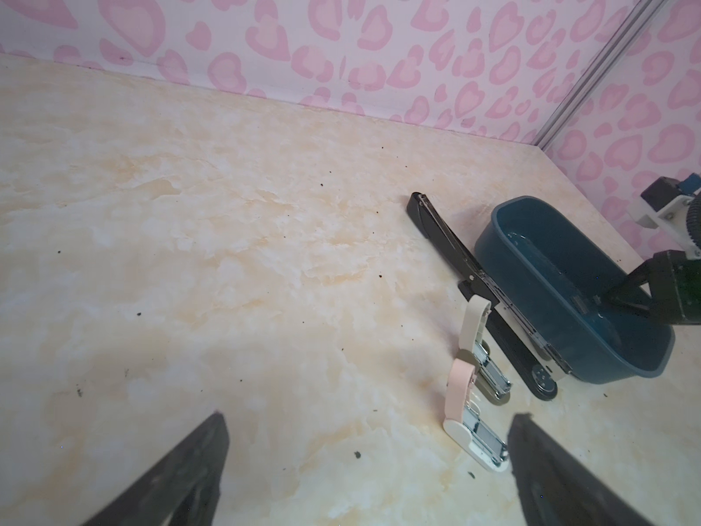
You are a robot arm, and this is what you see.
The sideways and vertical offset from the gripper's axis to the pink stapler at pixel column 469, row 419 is 0.095 metres right and 0.146 metres down.
